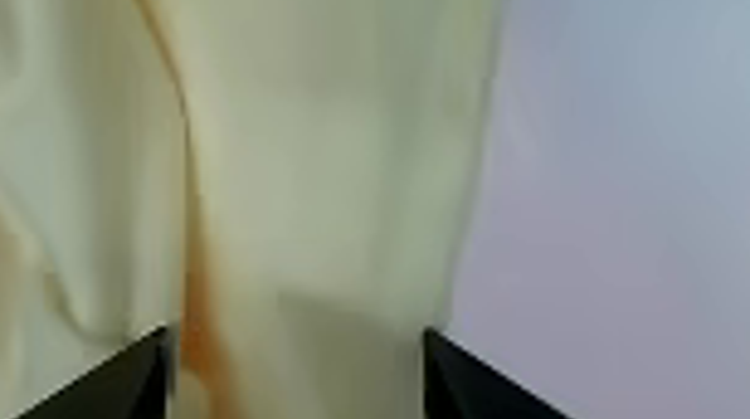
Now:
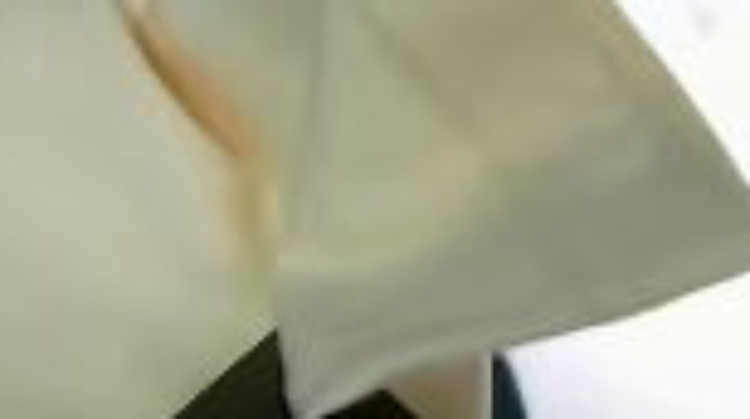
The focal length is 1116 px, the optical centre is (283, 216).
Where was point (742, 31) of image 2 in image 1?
out of view
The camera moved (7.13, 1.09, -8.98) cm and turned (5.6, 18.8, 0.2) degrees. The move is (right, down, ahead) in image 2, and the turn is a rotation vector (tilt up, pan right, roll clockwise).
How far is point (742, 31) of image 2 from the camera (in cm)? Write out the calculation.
In image 1: out of view, so can't triangulate
Estimated depth: about 19.0 cm
